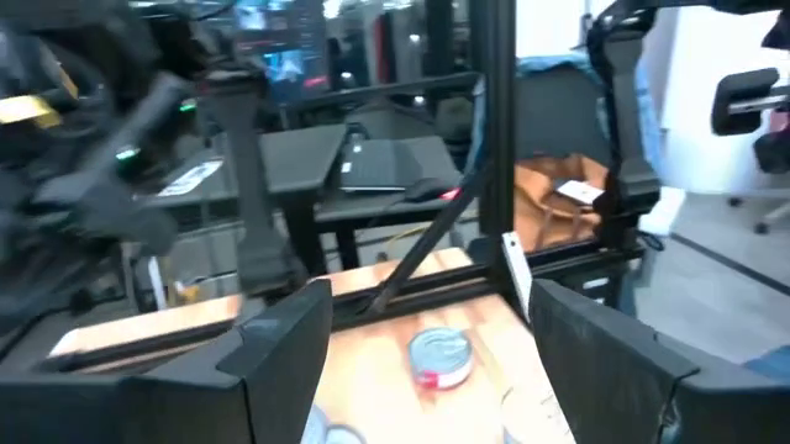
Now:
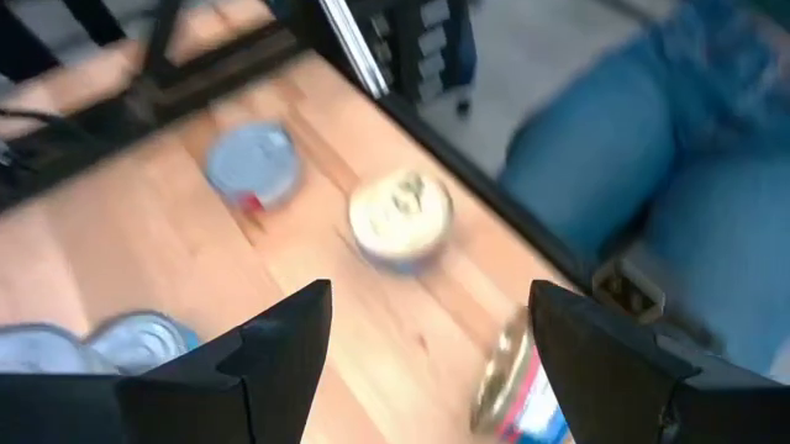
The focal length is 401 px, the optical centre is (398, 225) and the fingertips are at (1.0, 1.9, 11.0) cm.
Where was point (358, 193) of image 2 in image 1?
[510, 398]
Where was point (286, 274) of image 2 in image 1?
[443, 440]
